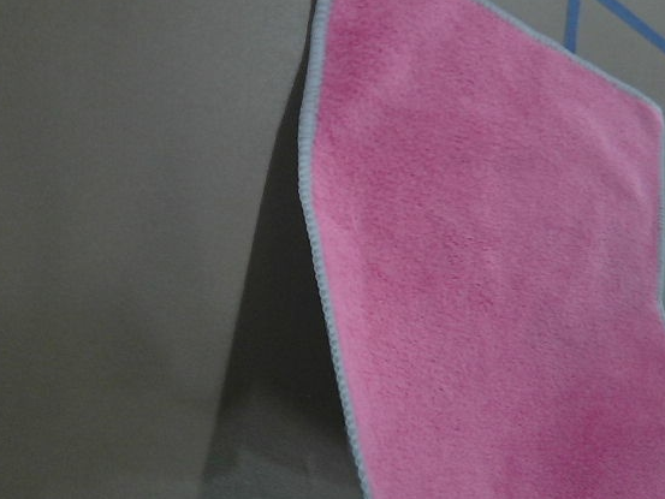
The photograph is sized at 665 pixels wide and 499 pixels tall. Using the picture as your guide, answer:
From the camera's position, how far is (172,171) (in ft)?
0.633

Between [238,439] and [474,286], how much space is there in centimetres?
12.3

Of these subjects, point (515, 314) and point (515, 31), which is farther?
point (515, 31)

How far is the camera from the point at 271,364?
0.675 ft

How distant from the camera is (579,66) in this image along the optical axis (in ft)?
1.021

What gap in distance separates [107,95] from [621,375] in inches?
11.20

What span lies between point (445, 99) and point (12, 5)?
0.172 metres

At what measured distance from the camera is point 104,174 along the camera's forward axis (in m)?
0.181

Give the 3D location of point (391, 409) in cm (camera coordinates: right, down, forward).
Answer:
(2.4, 6.4, 22.4)

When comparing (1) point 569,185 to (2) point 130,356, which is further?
(1) point 569,185

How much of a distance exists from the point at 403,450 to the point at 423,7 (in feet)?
0.635

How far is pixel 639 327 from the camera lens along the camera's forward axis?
1.031 feet

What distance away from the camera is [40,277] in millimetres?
170

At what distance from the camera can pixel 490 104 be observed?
0.268 metres

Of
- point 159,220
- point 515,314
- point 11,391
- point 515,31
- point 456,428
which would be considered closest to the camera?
point 11,391

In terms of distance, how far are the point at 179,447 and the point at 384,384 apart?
81 millimetres

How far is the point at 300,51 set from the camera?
0.730 ft

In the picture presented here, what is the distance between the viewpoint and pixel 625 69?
0.338 meters

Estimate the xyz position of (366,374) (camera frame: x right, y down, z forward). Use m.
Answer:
(0.013, 0.049, 0.219)

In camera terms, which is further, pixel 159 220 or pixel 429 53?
pixel 429 53

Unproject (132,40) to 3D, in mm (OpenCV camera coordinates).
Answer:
(-68, -71, 189)

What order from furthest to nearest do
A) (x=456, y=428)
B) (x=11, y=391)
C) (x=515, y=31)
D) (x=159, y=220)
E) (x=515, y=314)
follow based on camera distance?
(x=515, y=31), (x=515, y=314), (x=456, y=428), (x=159, y=220), (x=11, y=391)

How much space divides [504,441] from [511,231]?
97 mm
